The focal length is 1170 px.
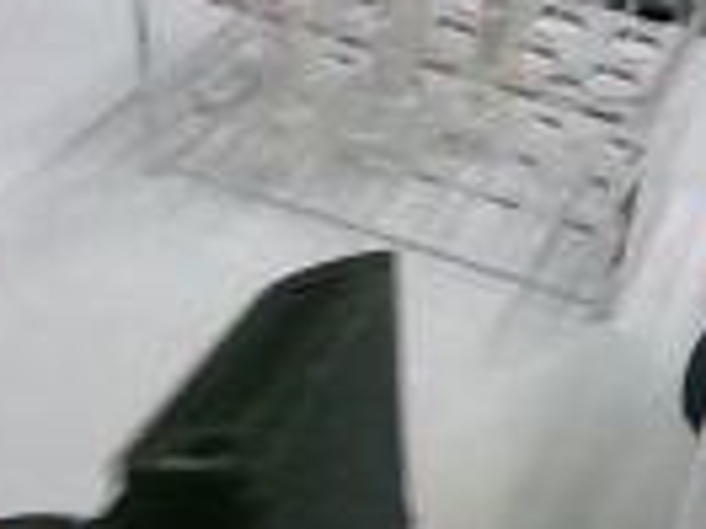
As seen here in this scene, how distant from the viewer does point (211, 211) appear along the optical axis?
37.7 cm

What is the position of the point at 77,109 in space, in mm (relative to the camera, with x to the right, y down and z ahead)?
(-87, -51, 417)

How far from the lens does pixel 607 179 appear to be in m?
0.359

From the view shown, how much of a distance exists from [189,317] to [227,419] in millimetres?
260

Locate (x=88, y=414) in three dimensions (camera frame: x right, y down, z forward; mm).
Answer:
(-63, 38, 311)

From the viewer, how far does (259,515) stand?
0.247ft

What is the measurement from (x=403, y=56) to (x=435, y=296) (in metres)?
0.072

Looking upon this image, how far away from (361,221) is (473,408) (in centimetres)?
8.3

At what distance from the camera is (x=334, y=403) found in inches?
3.43

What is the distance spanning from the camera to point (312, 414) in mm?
83

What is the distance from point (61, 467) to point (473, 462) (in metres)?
0.098

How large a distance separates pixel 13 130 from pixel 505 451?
0.200 m

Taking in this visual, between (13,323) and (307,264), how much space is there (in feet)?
0.263

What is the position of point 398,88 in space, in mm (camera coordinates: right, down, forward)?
(15, -53, 358)

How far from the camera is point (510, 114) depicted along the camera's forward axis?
0.371 metres

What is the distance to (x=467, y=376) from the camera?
322mm

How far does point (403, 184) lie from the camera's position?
384 mm

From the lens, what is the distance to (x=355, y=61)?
0.348 meters
